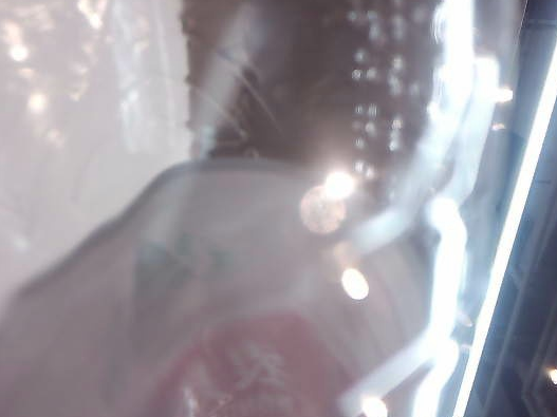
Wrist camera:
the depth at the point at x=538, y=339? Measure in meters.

3.27

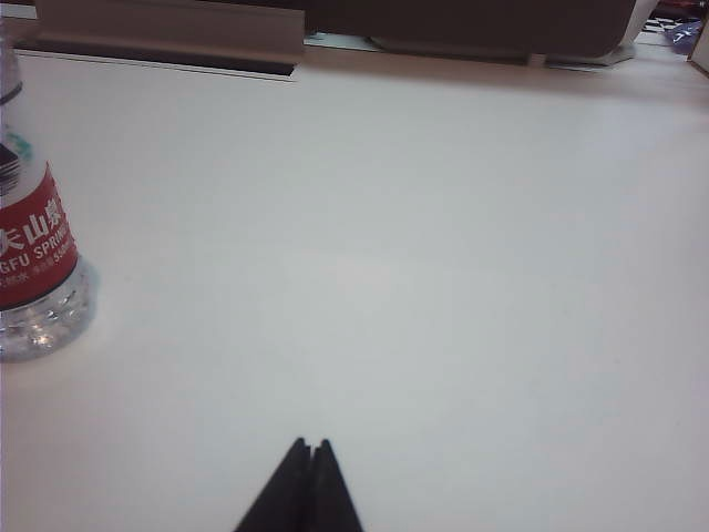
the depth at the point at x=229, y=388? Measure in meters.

0.24

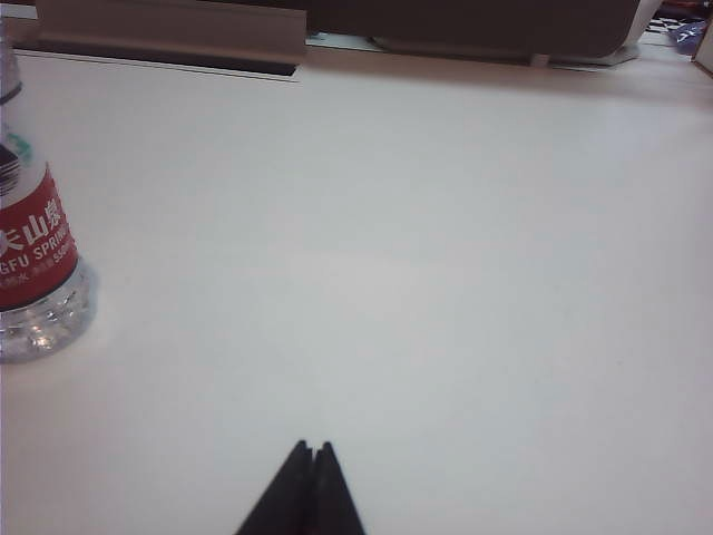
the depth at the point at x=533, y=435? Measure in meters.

0.23

